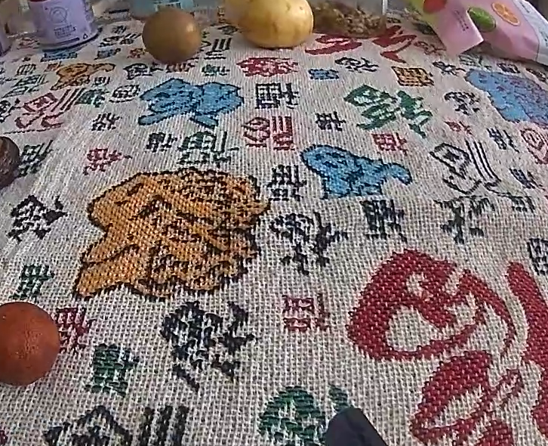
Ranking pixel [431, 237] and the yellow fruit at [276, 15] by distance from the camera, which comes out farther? the yellow fruit at [276, 15]
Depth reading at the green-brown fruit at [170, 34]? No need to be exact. 35 centimeters
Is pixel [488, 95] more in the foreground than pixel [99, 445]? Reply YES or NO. NO
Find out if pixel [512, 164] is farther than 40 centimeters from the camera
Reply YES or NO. NO
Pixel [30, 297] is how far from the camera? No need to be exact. 18 centimeters
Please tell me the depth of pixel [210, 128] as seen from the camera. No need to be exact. 29 centimeters
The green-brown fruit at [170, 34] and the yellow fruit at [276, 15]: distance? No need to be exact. 9 centimeters
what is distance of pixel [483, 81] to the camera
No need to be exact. 36 centimeters
